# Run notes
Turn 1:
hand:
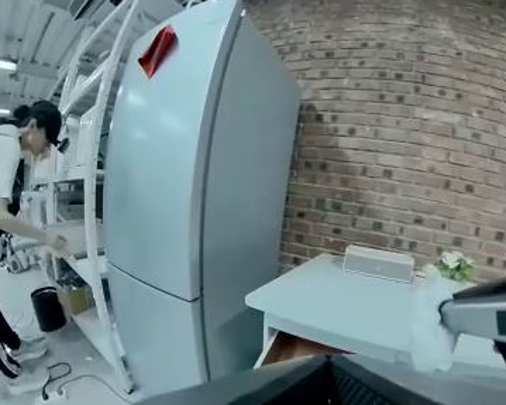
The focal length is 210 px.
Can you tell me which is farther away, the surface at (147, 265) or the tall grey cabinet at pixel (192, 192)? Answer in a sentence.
The surface at (147, 265) is farther.
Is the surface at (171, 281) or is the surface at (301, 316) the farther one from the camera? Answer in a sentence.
The surface at (171, 281) is the farther one.
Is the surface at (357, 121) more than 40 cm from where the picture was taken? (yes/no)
yes
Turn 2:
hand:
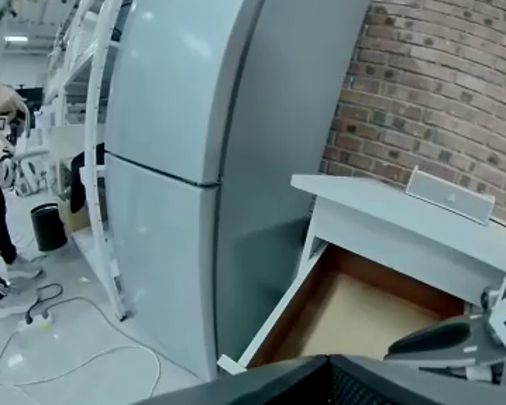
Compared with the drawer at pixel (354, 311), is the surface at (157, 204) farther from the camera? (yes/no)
yes
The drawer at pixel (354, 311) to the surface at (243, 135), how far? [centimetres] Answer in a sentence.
That's roughly 40.8 cm.
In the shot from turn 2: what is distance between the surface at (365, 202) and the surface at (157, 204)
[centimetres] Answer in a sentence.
It's about 41.6 cm.
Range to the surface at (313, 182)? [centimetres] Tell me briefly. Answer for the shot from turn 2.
Approximately 27.5 cm.
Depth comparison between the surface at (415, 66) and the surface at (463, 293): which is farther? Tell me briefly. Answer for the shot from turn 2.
The surface at (415, 66), by depth.
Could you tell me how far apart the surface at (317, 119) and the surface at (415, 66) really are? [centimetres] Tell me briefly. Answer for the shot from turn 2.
Around 42.0 cm, point to point.
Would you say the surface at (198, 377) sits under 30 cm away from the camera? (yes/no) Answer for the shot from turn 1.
no
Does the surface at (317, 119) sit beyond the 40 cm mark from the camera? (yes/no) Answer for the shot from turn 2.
yes
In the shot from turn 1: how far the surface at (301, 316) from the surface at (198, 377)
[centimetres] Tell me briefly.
Looks like 43.1 cm.
